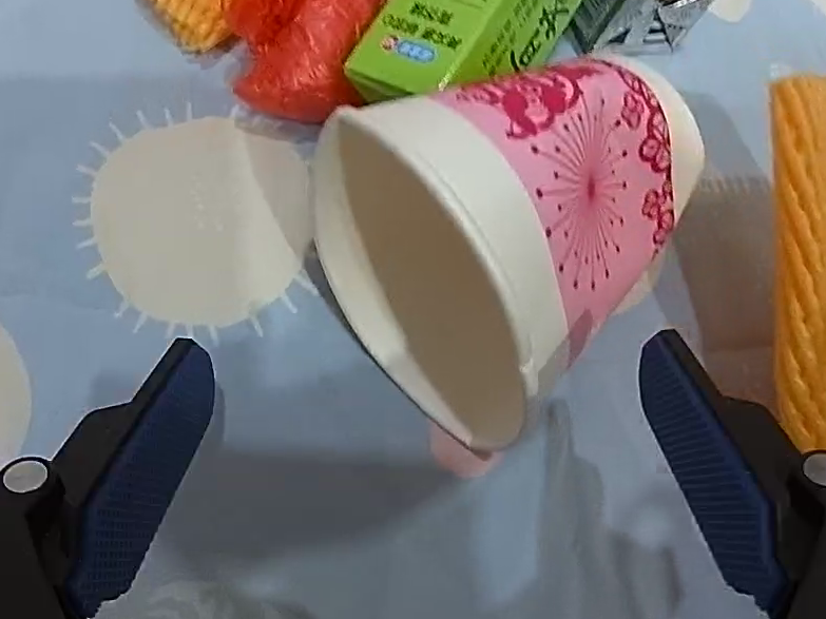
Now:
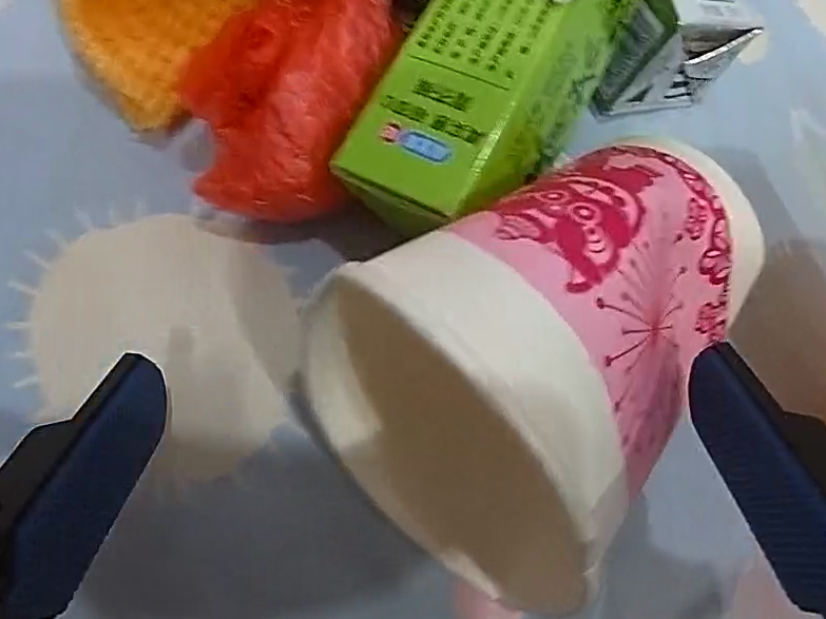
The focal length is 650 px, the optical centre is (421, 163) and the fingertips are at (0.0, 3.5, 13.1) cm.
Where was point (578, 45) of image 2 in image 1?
out of view
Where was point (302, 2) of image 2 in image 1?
out of view
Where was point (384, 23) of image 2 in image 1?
out of view
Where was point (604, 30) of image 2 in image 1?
out of view
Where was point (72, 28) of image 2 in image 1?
out of view
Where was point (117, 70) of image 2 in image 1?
[174, 2]
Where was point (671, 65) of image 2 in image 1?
[644, 11]
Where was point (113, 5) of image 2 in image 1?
out of view
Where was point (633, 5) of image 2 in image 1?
out of view
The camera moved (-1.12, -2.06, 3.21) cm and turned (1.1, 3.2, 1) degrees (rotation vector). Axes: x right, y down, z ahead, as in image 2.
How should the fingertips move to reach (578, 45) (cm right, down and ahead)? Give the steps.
Same point in image 1: out of view, so can't triangulate
Estimated depth ≈ 14.0 cm
Right of the camera = (x - centre x) · depth / focal length = (578 - 421) · 14.0 / 650 = 3.4 cm
Down from the camera = (y - centre y) · depth / focal length = (45 - 163) · 14.0 / 650 = -2.5 cm
From the fingertips = (right, down, depth) - fingertips = (3.4, -2.5, 14.0) - (0.0, 3.5, 13.1) = (3.4, -6.0, 0.9) cm
Between the fingers? no
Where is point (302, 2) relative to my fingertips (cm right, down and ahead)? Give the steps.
Same point in image 1: out of view, so can't triangulate
Estimated depth ≈ 14.2 cm
Right of the camera = (x - centre x) · depth / focal length = (302 - 421) · 14.2 / 650 = -2.6 cm
Down from the camera = (y - centre y) · depth / focal length = (2 - 163) · 14.2 / 650 = -3.5 cm
From the fingertips = (right, down, depth) - fingertips = (-2.6, -3.5, 14.2) - (0.0, 3.5, 13.1) = (-2.6, -7.0, 1.1) cm
Between the fingers? no
